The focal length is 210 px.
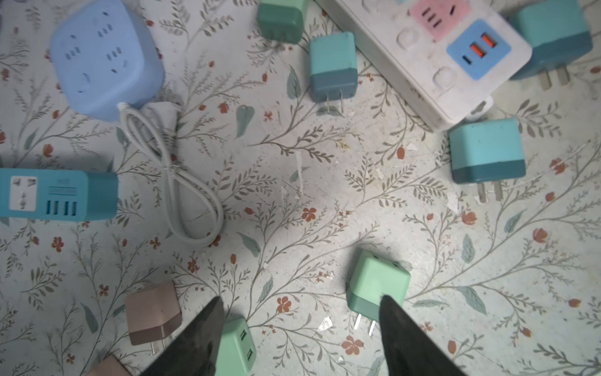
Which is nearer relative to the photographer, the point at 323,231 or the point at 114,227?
the point at 323,231

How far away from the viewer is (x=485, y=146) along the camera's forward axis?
16.4 centimetres

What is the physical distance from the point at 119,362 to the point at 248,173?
24.3 cm

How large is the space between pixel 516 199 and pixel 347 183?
0.145 metres

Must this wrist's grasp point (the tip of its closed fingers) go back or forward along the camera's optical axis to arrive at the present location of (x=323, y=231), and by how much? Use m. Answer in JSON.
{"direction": "forward", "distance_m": 0.113}

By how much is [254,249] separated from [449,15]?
25.4cm

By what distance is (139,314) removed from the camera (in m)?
0.204

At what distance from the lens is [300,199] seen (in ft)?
0.692

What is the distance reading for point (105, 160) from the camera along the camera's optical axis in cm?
24.3

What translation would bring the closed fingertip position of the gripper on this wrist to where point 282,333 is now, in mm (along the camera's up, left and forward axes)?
(-85, 17, 117)

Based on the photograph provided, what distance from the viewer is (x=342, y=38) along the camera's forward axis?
181 millimetres

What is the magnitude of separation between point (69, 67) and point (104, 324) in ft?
0.856

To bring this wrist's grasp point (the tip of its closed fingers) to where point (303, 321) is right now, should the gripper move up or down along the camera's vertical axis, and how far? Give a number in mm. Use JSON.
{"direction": "down", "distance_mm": 72}

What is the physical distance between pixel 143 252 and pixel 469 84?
34.3 centimetres

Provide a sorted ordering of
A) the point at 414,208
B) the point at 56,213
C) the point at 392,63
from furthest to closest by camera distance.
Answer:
the point at 56,213 > the point at 414,208 > the point at 392,63

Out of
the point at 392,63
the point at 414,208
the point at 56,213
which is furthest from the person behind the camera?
the point at 56,213

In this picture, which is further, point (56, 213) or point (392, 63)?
point (56, 213)

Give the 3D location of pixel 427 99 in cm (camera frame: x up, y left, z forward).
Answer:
(6.6, -10.1, 16.9)

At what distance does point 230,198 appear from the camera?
22.1 cm

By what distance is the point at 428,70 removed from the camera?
167mm

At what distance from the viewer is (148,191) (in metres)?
0.234

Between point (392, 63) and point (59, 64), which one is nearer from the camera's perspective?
point (392, 63)

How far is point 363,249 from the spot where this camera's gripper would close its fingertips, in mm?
123

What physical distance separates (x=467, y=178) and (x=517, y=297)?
11.0cm

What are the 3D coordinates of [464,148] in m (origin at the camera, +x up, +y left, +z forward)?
(0.030, -0.132, 0.171)

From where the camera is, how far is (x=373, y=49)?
0.595 ft

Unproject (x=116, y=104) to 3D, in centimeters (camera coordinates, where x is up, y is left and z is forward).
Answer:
(8.0, 19.0, 21.7)
